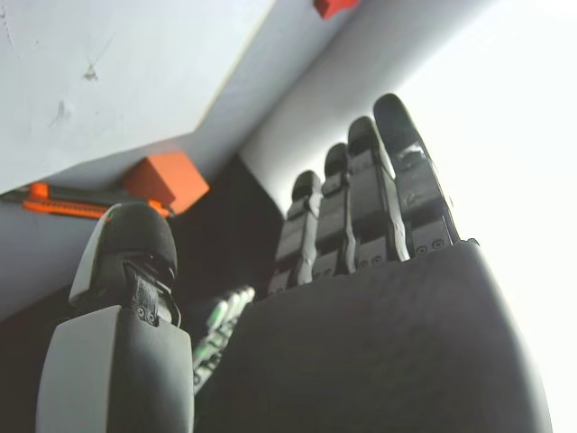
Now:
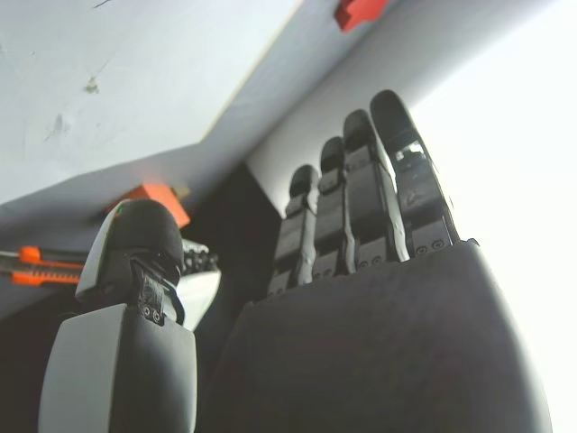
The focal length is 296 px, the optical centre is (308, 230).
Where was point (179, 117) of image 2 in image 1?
[172, 105]
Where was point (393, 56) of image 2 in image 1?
[375, 42]
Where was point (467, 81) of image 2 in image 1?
[446, 63]
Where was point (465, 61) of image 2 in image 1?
[443, 44]
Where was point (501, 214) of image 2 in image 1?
[486, 190]
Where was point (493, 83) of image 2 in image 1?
[471, 63]
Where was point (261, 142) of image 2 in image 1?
[253, 132]
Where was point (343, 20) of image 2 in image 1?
[323, 8]
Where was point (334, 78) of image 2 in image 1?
[321, 67]
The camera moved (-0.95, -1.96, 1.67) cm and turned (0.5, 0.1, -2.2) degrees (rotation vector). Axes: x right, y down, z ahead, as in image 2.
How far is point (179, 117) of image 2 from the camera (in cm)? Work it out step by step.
In image 1: (172, 105)
Lens distortion: small
Corrected for the turn = (172, 105) rotated by (-0.5, -0.1, 2.2) degrees = (177, 103)
Disparity in y = 103 - 117 = -14 px
Pixels from centre = 103 - 230 = -127 px
Depth = (focal length * move down - pixels from centre * move ahead) / disparity = (296 * (-1.96) - (-127) * 1.67) / (-14) = (-580.16 - (-212.09)) / (-14) = -368.07 / (-14) = 26.3 cm
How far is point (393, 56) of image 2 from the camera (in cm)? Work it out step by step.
In image 1: (375, 42)
Lens distortion: small
Corrected for the turn = (375, 42) rotated by (-0.5, -0.1, 2.2) degrees = (381, 48)
Disparity in x = 381 - 393 = -12 px
Pixels from centre = 381 - 308 = 73 px
Depth = (focal length * move right - pixels from centre * move ahead) / disparity = (296 * (-0.95) - 73 * 1.67) / (-12) = (-281.2 - 121.91) / (-12) = -403.11 / (-12) = 33.6 cm
